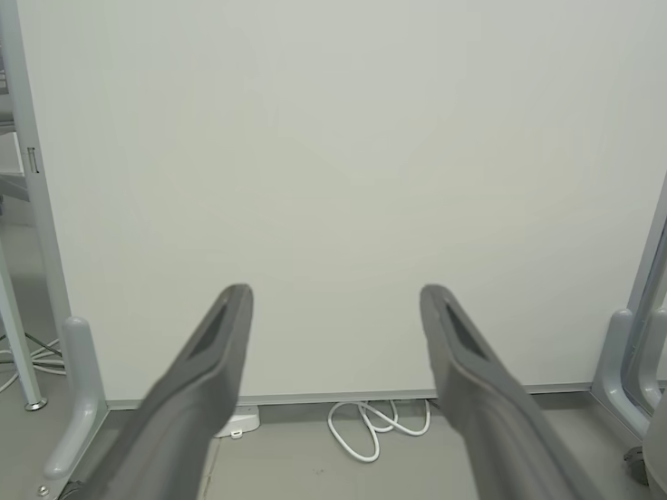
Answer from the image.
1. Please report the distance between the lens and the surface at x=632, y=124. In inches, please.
Its depth is about 26.2 in.
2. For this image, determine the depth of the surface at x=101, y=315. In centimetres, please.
Close to 72.0 cm.
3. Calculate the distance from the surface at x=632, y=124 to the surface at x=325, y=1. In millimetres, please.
495 mm or so.
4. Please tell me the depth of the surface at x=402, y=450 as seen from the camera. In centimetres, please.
It's roughly 77.2 cm from the lens.
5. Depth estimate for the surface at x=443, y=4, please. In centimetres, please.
Its depth is about 59.4 cm.
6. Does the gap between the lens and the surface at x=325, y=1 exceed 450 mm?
Yes.
